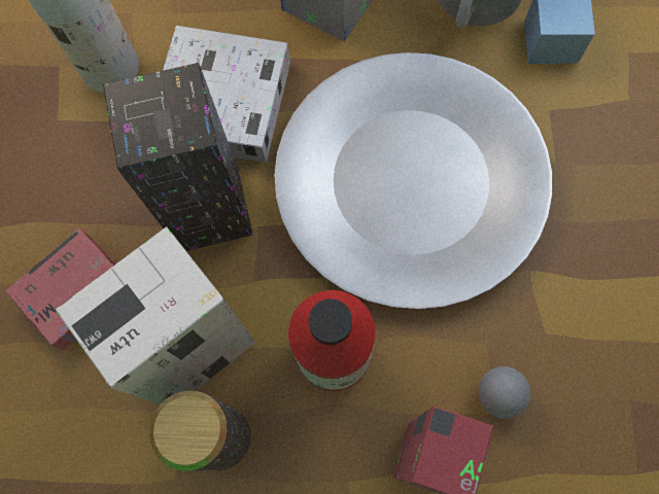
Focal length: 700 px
[INFO] depth of the box located at [178, 155]: 47 cm.
[INFO] depth of the spot at pixel [470, 68]: 68 cm.
[INFO] depth of the spot at pixel [122, 243]: 66 cm.
